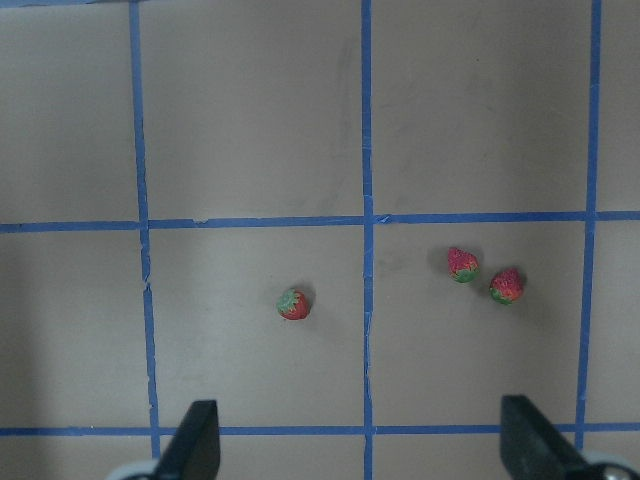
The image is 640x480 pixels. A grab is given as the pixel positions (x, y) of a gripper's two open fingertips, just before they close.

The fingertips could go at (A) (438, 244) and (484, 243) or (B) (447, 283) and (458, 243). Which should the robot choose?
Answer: B

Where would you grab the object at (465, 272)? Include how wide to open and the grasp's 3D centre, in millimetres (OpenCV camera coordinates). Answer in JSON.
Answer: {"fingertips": [[436, 263], [481, 263]], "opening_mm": 47, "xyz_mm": [145, 23, 488]}

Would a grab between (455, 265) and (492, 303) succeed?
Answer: No

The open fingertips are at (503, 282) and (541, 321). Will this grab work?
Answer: No

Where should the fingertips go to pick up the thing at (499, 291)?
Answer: [[472, 297], [534, 273]]

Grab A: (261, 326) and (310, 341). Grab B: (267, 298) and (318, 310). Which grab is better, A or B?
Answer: B

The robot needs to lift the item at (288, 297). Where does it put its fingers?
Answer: [[270, 294], [317, 310]]

